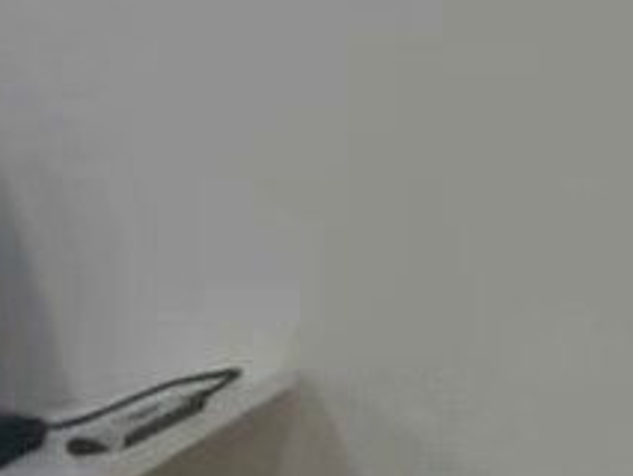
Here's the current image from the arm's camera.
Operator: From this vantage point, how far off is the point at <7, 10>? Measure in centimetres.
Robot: About 85.1 centimetres
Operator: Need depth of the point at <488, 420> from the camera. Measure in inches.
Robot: About 28.7 inches
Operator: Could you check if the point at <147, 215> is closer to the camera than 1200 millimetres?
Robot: Yep
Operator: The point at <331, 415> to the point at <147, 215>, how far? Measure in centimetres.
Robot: About 21.2 centimetres
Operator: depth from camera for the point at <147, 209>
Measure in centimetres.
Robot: About 82.0 centimetres
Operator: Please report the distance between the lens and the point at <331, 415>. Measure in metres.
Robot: About 0.775 metres
